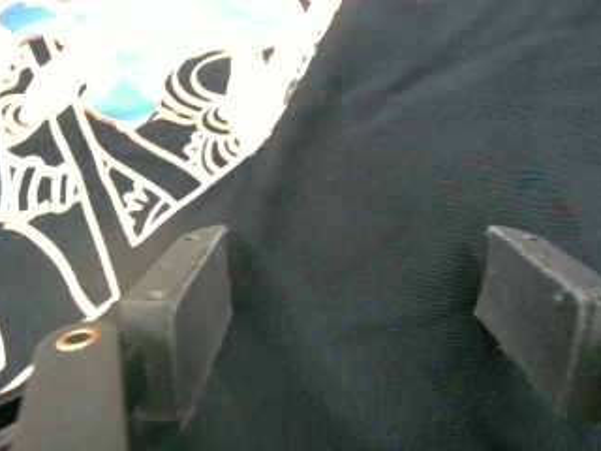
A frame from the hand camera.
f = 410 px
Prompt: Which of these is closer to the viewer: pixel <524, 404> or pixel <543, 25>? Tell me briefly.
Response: Pixel <524, 404> is in front.

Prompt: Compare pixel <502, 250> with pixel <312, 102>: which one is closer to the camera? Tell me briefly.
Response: Pixel <502, 250> is closest.

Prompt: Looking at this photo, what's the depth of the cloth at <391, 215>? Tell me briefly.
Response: That's 101 millimetres.

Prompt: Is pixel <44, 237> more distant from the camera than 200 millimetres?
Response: No

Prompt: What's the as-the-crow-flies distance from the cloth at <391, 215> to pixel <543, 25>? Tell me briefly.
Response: About 80 millimetres, straight-line.

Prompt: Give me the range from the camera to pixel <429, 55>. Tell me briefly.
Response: 119 millimetres, roughly.

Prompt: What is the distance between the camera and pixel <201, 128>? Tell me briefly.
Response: Roughly 114 millimetres.

